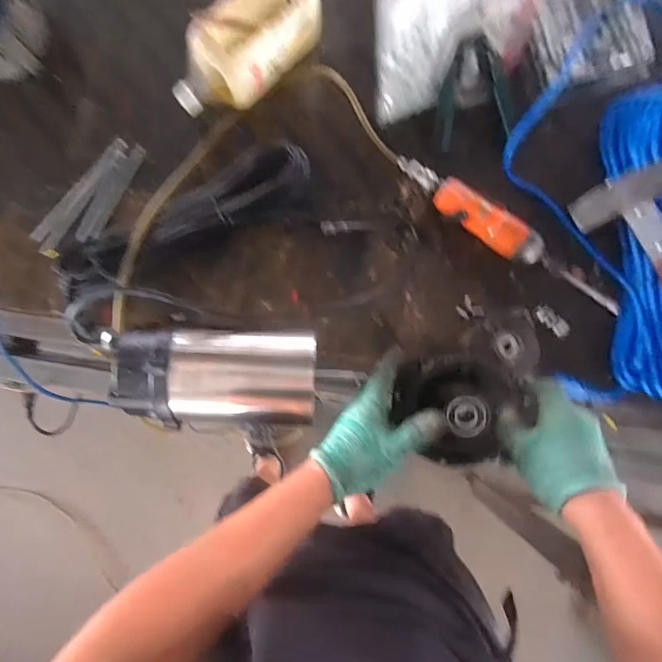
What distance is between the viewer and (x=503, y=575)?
120.5 centimetres

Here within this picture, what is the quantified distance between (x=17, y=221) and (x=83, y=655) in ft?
1.987

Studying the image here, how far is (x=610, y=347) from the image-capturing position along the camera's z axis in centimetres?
57.3

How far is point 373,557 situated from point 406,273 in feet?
1.177

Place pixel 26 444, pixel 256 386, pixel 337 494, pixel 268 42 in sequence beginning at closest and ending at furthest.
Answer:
pixel 337 494 → pixel 256 386 → pixel 268 42 → pixel 26 444

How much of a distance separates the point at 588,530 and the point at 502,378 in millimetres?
164

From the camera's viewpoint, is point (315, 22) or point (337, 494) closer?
point (337, 494)

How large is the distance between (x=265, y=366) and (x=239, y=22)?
0.450m

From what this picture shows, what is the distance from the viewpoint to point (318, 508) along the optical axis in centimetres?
38.4

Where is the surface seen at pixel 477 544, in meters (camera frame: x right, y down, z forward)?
(0.429, 0.654, 1.274)

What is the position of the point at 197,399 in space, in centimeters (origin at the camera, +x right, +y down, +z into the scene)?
(-15.4, 7.9, 45.5)

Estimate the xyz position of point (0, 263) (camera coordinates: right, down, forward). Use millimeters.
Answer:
(-490, -98, 576)

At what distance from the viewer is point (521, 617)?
3.601 ft

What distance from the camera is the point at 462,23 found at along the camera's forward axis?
0.578 metres

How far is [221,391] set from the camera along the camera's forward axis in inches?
17.99

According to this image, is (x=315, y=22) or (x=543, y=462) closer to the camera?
(x=543, y=462)

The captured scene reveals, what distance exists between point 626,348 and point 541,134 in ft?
0.945

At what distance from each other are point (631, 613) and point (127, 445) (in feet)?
5.573

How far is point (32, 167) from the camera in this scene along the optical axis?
60.5 cm

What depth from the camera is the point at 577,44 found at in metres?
0.601

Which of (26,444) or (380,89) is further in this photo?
(26,444)

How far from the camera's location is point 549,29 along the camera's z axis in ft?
1.944

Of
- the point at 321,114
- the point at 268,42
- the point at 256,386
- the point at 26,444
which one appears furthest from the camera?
the point at 26,444
